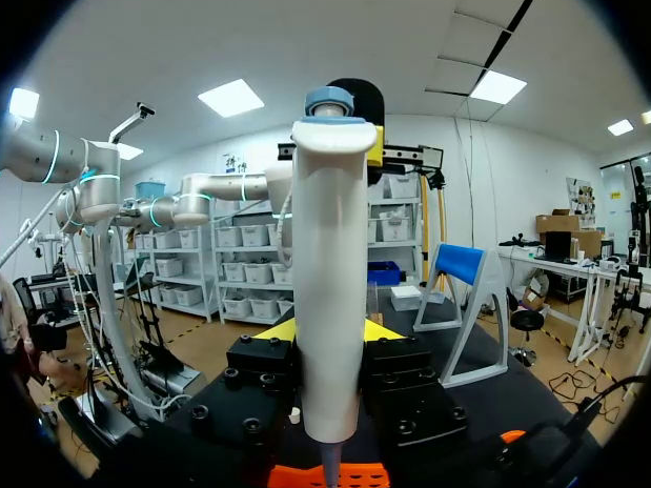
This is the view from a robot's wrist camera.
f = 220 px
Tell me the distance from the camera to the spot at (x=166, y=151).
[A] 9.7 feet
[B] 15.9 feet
A

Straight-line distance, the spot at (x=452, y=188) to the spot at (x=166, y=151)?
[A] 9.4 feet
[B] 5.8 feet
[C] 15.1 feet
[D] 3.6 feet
C

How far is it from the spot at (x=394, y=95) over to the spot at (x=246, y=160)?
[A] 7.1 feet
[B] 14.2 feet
A

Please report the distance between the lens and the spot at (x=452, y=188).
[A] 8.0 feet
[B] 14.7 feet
A

